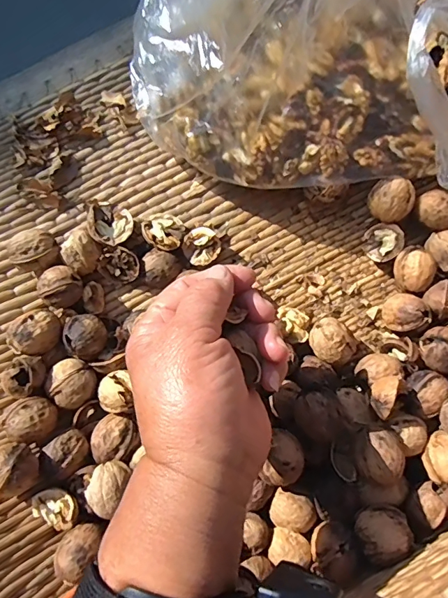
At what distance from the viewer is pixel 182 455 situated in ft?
0.560

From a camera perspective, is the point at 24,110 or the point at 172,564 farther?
the point at 24,110

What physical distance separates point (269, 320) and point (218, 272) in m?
0.038

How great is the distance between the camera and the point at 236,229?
352mm

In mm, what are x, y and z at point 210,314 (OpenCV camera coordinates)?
(-6, 7, 205)

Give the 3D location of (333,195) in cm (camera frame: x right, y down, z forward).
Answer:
(8.5, -8.0, 33.3)

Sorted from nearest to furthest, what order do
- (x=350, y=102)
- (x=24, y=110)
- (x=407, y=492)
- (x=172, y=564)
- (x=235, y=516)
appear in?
1. (x=172, y=564)
2. (x=235, y=516)
3. (x=407, y=492)
4. (x=350, y=102)
5. (x=24, y=110)

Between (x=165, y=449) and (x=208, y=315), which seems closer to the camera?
(x=165, y=449)

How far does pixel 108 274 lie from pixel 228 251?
9.7 centimetres

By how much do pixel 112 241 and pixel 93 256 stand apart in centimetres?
1.8

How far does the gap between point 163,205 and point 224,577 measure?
0.877 feet

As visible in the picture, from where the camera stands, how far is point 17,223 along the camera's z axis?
0.345 meters

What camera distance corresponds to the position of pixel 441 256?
325 millimetres

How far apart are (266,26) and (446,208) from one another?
0.191 m

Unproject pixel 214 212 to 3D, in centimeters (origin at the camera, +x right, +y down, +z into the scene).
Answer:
(-0.8, -7.1, 35.3)

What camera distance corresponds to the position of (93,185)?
352 mm

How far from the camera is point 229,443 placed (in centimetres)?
17.7

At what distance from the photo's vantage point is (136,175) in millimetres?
357

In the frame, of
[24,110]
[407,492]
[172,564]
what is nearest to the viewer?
[172,564]

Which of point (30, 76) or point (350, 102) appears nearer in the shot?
point (350, 102)

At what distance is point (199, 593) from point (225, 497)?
34 millimetres

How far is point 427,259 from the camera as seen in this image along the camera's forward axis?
0.318 metres

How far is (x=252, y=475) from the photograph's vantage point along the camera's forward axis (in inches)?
7.65
